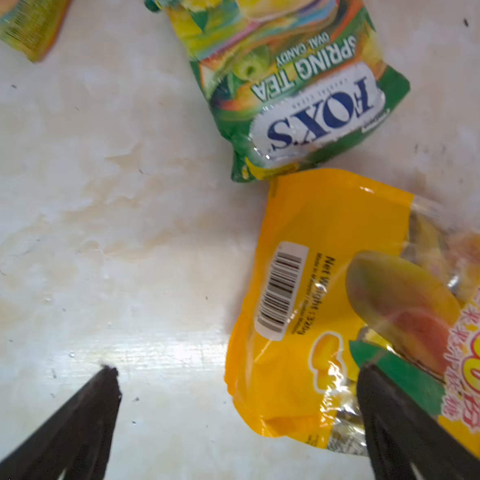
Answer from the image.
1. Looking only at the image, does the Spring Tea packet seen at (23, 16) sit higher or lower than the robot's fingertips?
Higher
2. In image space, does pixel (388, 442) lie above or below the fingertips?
Below
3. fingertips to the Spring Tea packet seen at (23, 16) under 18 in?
Yes
